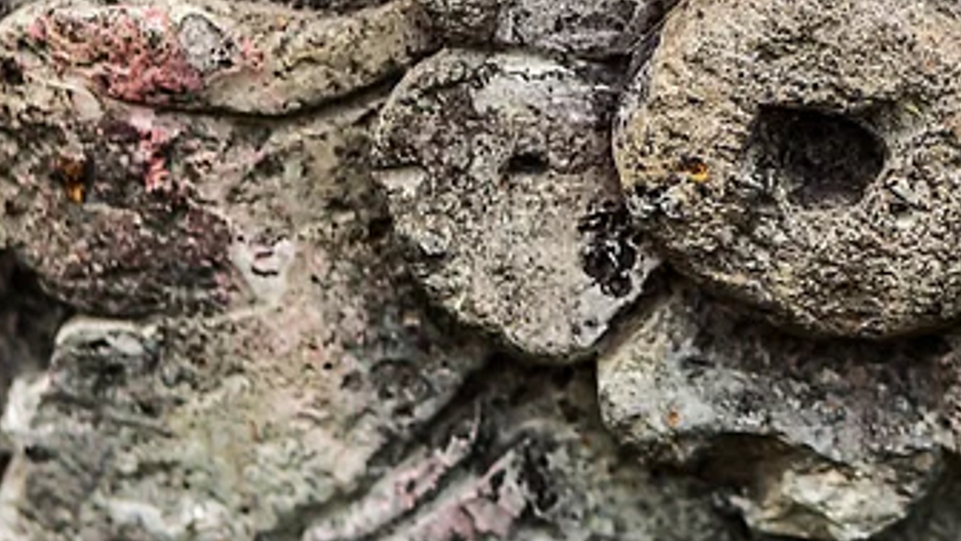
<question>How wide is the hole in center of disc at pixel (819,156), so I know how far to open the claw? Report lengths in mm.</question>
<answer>25 mm</answer>
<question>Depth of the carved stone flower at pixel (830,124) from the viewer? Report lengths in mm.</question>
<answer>519 mm</answer>
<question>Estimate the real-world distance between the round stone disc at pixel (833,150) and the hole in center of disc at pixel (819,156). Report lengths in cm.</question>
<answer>0.3 cm</answer>
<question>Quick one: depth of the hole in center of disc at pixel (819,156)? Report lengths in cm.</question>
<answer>52.0 cm</answer>
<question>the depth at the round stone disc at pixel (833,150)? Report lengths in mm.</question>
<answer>520 mm</answer>
